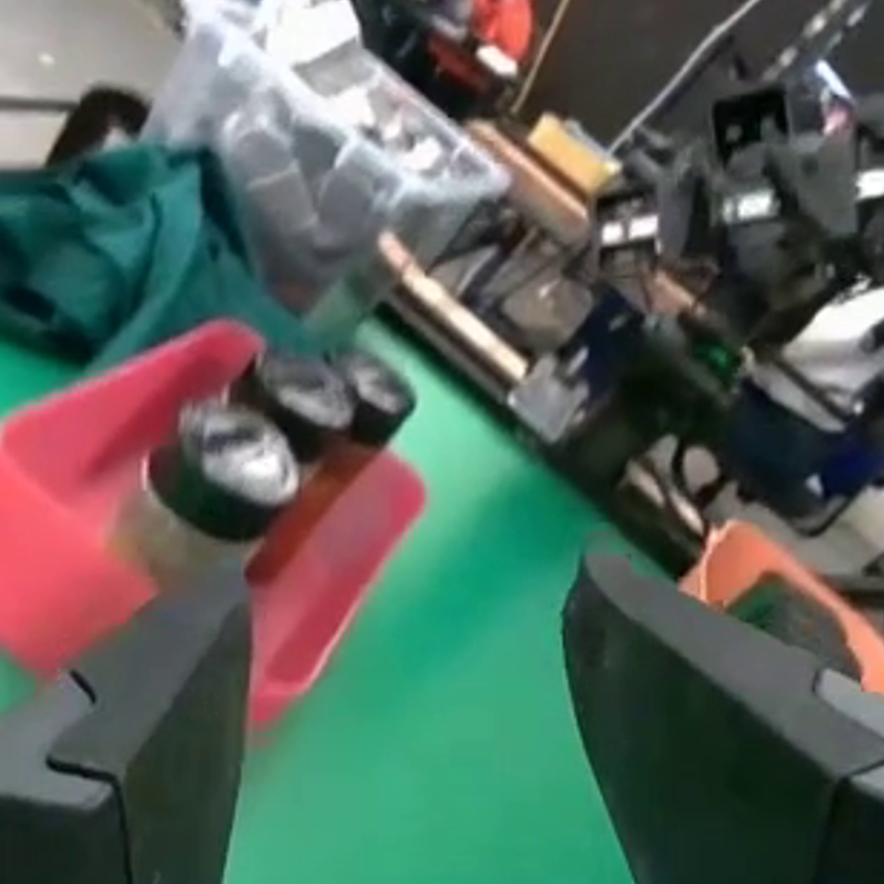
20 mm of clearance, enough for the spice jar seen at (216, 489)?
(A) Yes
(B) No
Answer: (B) No
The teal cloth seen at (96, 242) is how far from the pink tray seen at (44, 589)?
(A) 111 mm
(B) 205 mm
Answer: (B) 205 mm
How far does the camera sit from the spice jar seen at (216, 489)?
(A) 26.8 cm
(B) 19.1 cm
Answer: (A) 26.8 cm
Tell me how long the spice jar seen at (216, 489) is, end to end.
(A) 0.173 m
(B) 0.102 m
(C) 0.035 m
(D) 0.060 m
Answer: (D) 0.060 m
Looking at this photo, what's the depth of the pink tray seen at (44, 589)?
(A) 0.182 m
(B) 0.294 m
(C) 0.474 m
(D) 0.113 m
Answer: (B) 0.294 m
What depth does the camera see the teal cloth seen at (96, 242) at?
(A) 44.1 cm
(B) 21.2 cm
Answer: (A) 44.1 cm
